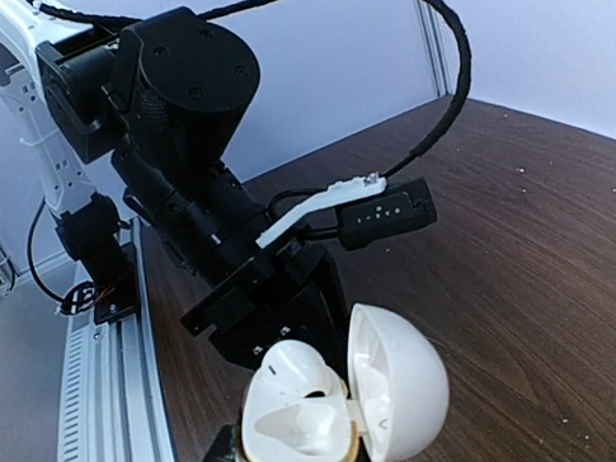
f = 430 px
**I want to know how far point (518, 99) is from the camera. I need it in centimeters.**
Depth: 73.0 centimeters.

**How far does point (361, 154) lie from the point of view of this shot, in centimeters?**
74.1 centimeters from the camera.

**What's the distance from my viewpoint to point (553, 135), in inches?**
Approximately 23.9 inches.

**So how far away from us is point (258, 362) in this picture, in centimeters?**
Around 23.8 centimeters.

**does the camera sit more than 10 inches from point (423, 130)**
Yes.

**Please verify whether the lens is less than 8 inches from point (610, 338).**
No.

